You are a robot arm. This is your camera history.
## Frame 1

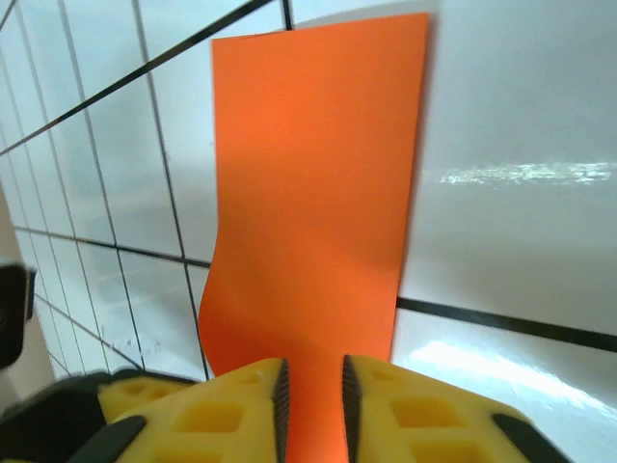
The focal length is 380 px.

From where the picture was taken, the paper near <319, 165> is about 12.6cm away.
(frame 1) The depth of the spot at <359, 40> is 10.6cm.
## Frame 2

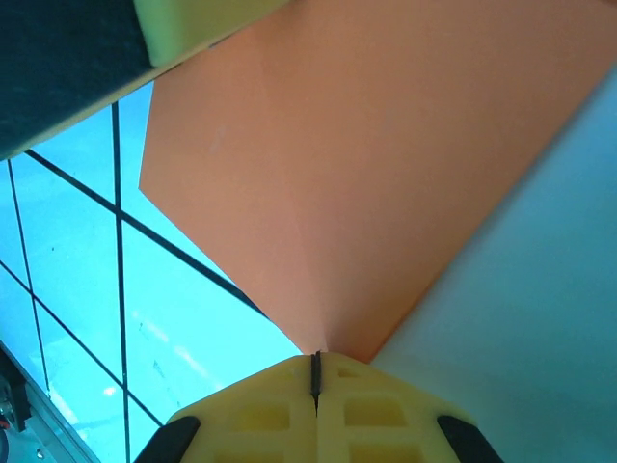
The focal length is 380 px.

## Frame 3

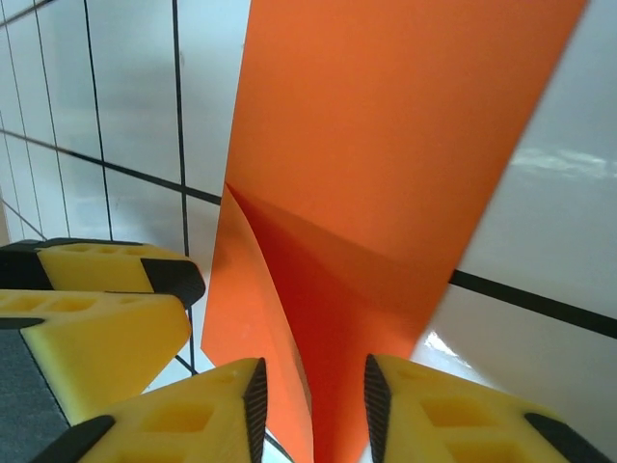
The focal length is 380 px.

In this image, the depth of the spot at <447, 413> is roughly 7.2cm.
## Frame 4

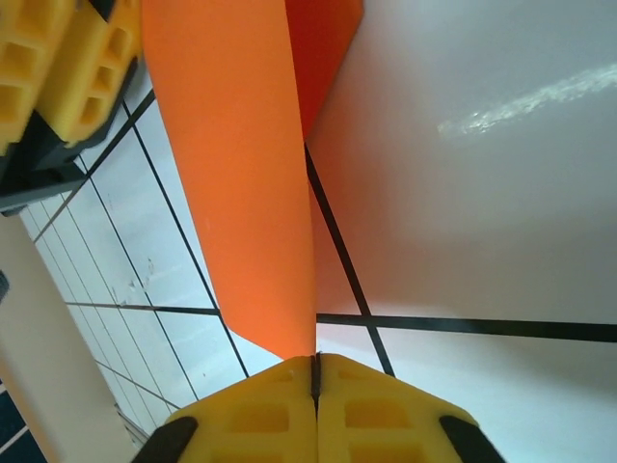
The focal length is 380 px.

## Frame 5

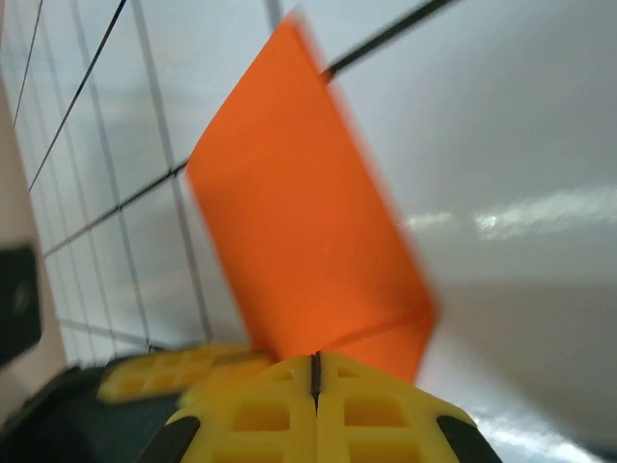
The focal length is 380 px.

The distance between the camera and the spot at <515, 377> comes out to 8.6cm.
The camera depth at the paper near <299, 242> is 13.3cm.
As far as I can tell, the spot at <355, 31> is 10.2cm from the camera.
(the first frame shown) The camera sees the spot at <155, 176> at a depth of 20.8cm.
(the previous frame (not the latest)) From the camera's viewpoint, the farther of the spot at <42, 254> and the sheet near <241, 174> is the spot at <42, 254>.
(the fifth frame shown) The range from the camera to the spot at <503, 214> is 8.3cm.
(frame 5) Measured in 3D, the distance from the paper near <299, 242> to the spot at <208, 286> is 7.7cm.
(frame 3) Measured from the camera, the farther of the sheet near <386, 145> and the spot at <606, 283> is the sheet near <386, 145>.
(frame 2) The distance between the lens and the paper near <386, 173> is 7.9cm.
